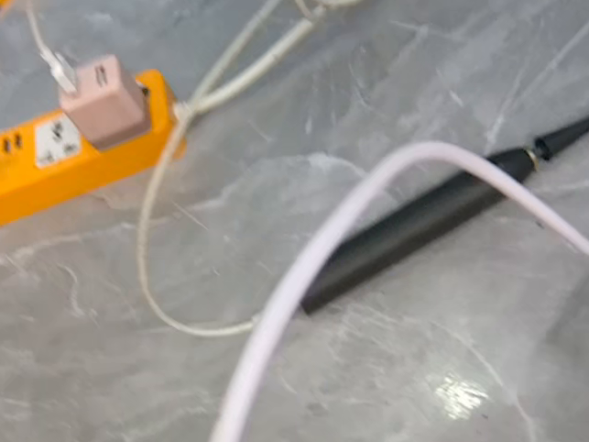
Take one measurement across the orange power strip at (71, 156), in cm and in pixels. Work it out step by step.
True size ≈ 5.7 cm
Edge pixels: (52, 112), (86, 192)
Size in pixels = √((86 - 52)² + (192 - 112)²) = 87 px
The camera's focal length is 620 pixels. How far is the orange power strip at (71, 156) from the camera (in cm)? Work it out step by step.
Distance from the camera = focal length × true size / size in pixels = 620 × 5.7 / 87 = 40.6 cm
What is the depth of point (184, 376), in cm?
35.7
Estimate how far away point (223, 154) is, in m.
0.402
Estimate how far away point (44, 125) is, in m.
0.428
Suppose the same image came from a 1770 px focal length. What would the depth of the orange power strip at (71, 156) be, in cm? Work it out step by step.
Distance from the camera = focal length × true size / size in pixels = 1770 × 5.7 / 87 = 116.0 cm
